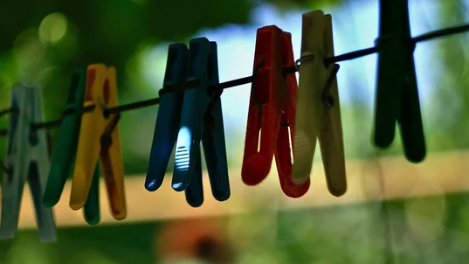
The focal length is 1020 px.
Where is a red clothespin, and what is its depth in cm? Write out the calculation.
Position in the image: (272, 113)
Edges: (272, 25), (282, 190)
Size in pixels = sqrt((282 - 272)**2 + (190 - 25)**2) = 165 px
True size ~ 7.0 cm
Distance from the camera = focal length * true size / size in pixels = 1020 * 7.0 / 165 = 43.3 cm
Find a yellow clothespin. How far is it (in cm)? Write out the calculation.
Position in the image: (318, 105)
Edges: (314, 10), (334, 194)
Size in pixels = sqrt((334 - 314)**2 + (194 - 10)**2) = 185 px
True size ~ 7.6 cm
Distance from the camera = focal length * true size / size in pixels = 1020 * 7.6 / 185 = 41.9 cm
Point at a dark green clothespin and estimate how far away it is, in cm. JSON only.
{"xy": [397, 79], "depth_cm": 39.0}
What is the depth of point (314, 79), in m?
0.419
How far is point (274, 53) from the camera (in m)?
0.434
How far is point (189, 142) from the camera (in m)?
0.428
